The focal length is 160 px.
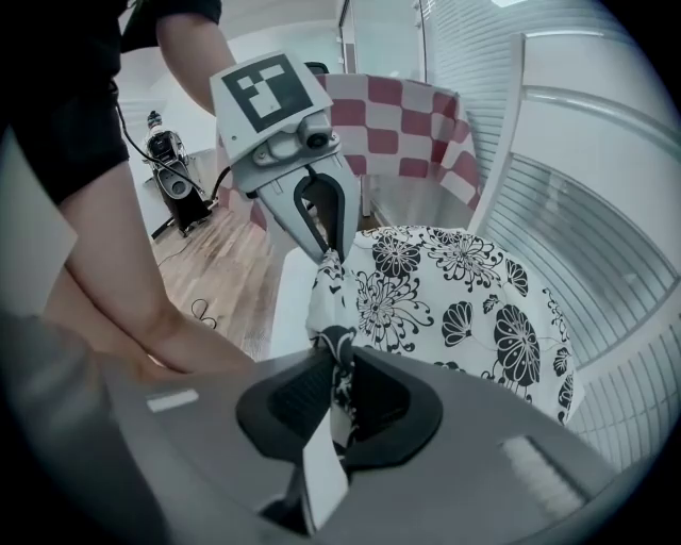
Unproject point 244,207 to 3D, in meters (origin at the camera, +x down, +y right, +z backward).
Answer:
(-0.164, -0.252, -0.357)

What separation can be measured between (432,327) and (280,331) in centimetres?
17.2

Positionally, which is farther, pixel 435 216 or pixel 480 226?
pixel 435 216

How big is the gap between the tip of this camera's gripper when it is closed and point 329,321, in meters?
0.018

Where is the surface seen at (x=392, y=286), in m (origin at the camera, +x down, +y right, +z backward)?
(0.021, 0.065, -0.207)

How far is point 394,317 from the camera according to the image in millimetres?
174

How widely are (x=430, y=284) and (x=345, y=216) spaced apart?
0.146 m

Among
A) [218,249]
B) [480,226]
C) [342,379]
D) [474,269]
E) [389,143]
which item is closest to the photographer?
[342,379]

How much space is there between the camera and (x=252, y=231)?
131.5cm

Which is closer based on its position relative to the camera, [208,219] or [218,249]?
[218,249]

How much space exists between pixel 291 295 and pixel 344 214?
0.125 meters

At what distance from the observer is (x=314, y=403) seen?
72mm

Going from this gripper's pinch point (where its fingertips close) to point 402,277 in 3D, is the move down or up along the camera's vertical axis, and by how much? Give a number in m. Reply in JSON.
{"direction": "up", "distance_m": 0.044}

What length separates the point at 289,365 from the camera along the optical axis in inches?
2.84

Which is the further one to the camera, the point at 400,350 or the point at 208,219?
the point at 208,219

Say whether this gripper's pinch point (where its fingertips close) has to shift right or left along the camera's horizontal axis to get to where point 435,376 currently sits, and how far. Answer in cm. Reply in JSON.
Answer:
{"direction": "right", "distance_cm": 4.9}

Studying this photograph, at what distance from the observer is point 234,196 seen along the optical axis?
1.107 feet

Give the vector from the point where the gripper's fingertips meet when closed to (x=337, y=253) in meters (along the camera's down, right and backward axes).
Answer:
(-0.070, 0.002, -0.046)

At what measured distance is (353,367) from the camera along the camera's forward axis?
3.64 inches

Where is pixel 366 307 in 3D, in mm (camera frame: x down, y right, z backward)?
(43, 28, -186)

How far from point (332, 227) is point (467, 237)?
256 millimetres

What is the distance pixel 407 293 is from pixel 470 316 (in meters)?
0.086

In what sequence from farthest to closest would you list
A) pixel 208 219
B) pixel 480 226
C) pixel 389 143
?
pixel 208 219, pixel 389 143, pixel 480 226

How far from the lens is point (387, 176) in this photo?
0.403 m

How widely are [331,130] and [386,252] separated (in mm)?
188

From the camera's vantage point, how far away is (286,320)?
0.588 feet

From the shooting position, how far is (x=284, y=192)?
128mm
